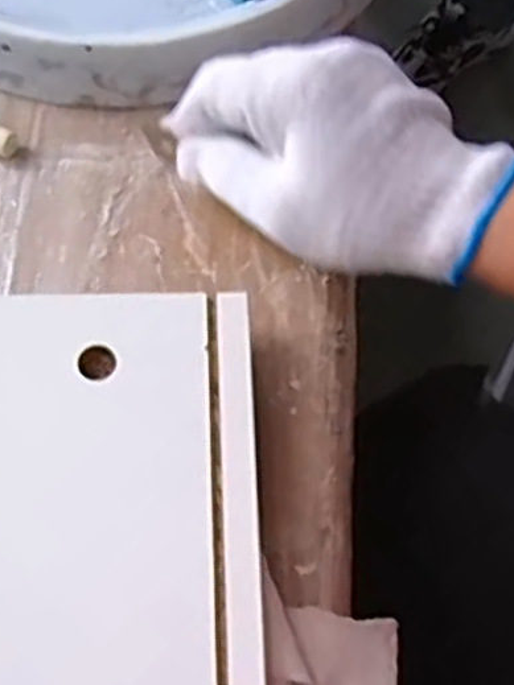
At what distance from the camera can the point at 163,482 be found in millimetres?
335

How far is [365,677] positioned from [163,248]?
19.5 cm

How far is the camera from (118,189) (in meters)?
0.399

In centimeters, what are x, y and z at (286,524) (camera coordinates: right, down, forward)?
(1.1, 7.1, 34.4)

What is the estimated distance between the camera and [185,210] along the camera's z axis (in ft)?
1.301

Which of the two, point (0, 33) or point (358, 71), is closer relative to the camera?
point (358, 71)

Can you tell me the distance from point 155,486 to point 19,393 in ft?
0.203

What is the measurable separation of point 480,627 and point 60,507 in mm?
269

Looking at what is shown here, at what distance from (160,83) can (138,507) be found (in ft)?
0.650

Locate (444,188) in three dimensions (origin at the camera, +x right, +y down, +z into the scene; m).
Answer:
(0.069, -0.057, 0.323)

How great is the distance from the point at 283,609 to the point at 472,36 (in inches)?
50.82

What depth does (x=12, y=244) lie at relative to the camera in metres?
0.392

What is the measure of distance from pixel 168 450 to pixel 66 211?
0.422 ft

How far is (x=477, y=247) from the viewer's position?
0.325 m

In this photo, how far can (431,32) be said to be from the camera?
1385 mm

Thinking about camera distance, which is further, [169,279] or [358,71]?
[169,279]

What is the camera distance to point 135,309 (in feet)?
1.140

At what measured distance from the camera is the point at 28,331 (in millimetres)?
339

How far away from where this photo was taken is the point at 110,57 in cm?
39.4

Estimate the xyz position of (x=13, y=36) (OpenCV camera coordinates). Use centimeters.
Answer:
(-10.9, -13.7, 39.1)
